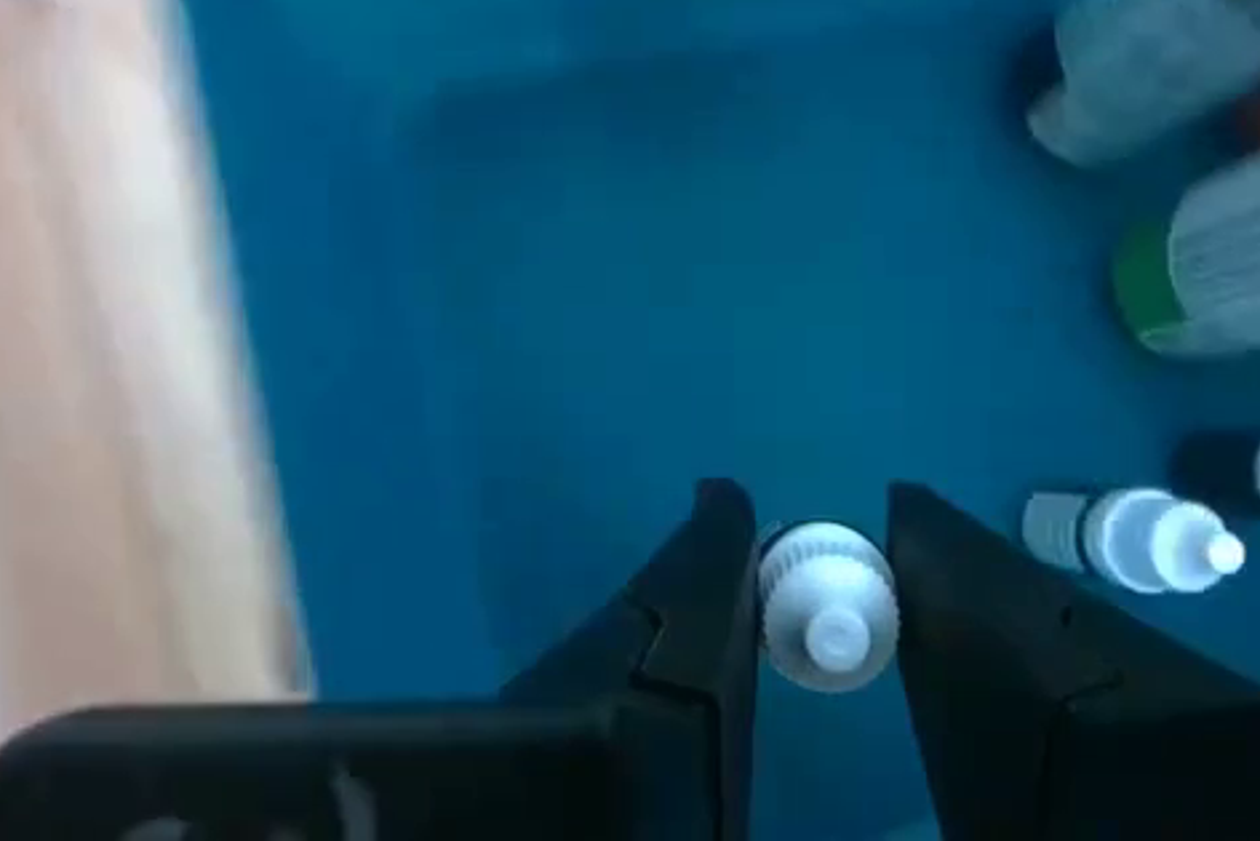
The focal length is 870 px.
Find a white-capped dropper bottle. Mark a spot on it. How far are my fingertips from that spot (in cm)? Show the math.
Where the fingertips would meet: at (820, 512), depth ≈ 10.9 cm
White-capped dropper bottle: at (1141, 537), depth ≈ 14.1 cm
Forward = object depth - fingertip depth = 14.1 - 10.9 = 3.2 cm
Right of the fingertips ≈ 5.6 cm
Down from the fingertips ≈ 1.0 cm
Straight-line distance = sqrt(forward^2 + right^2 + down^2) = sqrt(3.2^2 + 5.6^2 + 1.0^2) = 6.5 cm
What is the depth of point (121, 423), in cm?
15.6
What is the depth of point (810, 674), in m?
0.087
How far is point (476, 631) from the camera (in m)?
0.161
